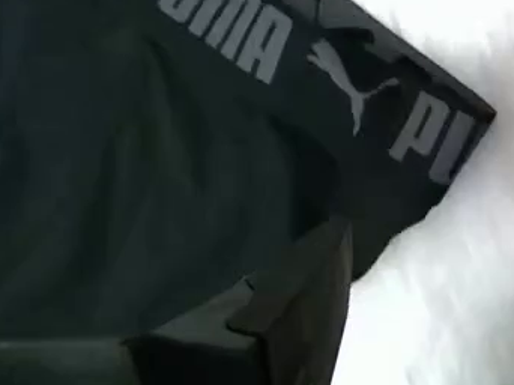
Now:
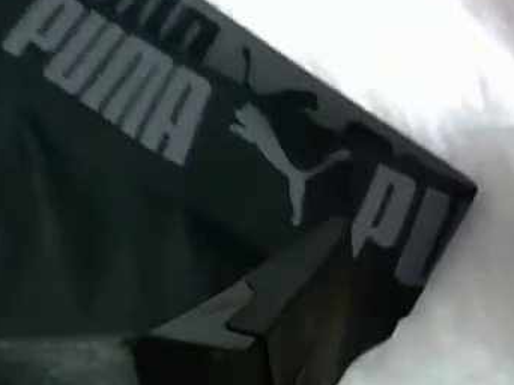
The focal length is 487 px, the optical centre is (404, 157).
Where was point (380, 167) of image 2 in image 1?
[422, 93]
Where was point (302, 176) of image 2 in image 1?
[361, 96]
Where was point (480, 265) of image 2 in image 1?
[501, 167]
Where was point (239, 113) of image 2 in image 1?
[315, 46]
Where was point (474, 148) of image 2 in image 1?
[502, 72]
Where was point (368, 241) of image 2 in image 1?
[410, 150]
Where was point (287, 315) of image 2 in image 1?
on the gripper
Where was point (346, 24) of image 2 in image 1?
out of view
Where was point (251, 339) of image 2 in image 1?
on the gripper
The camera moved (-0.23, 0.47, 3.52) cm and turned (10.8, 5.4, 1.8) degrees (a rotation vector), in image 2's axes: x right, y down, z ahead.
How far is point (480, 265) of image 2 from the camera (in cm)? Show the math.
Match in image 1: (501, 167)
Lens distortion: small
Corrected for the turn = (501, 167) rotated by (-10.8, -5.4, -1.8) degrees = (457, 257)
Disparity in x = 457 - 480 = -23 px
Pixels from centre = 457 - 404 = 53 px
Depth = (focal length * move right - pixels from centre * move ahead) / disparity = (487 * (-0.23) - 53 * 3.52) / (-23) = (-112.01 - 186.56) / (-23) = -298.57 / (-23) = 13.0 cm
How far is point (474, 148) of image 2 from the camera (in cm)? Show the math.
Match in image 1: (502, 72)
Lens distortion: small
Corrected for the turn = (502, 72) rotated by (-10.8, -5.4, -1.8) degrees = (453, 163)
Disparity in x = 453 - 474 = -21 px
Pixels from centre = 453 - 404 = 49 px
Depth = (focal length * move right - pixels from centre * move ahead) / disparity = (487 * (-0.23) - 49 * 3.52) / (-21) = (-112.01 - 172.48) / (-21) = -284.49 / (-21) = 13.5 cm
